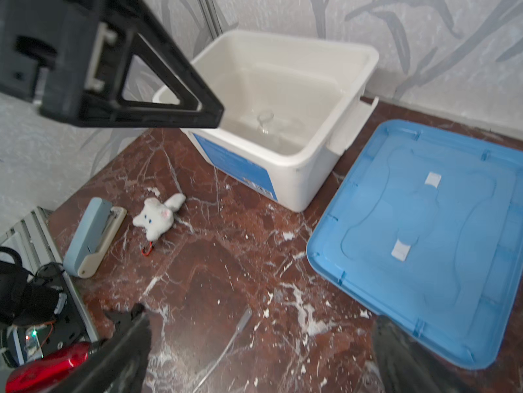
**Which way along the image's horizontal axis does the white bin at pixel 302,79 need to go to meet the blue lid at pixel 420,239? Reply with left or right.**
Right.

**Would going 450 mm forward leave the gripper's fingertips short of the blue lid at pixel 420,239? Answer yes or no.**
No.

**In which vertical direction within the image would the gripper move toward the white bin at pixel 302,79?**
Up.

**To be placed on the white bin at pixel 302,79, does the blue lid at pixel 420,239 have to go down or up in the frame?**
Up.

